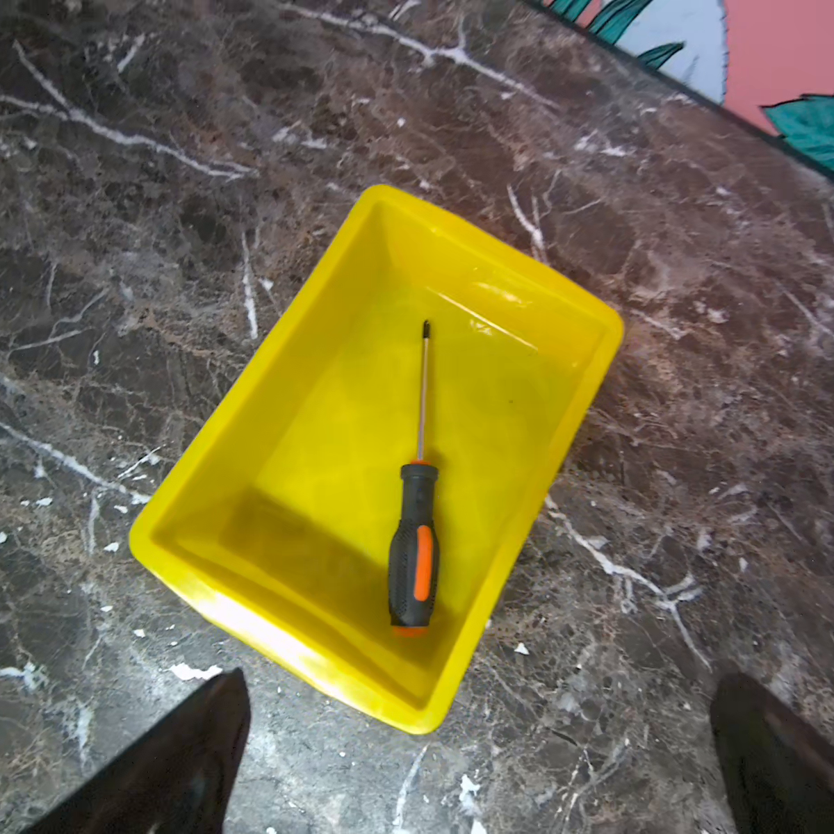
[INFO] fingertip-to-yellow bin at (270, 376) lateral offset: left by 4.5 inches
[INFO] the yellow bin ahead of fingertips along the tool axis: 7.4 inches
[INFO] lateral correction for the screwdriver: left by 1.4 inches
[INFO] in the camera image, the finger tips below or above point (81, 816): above
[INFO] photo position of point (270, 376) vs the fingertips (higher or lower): higher
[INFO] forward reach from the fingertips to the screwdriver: 6.2 inches
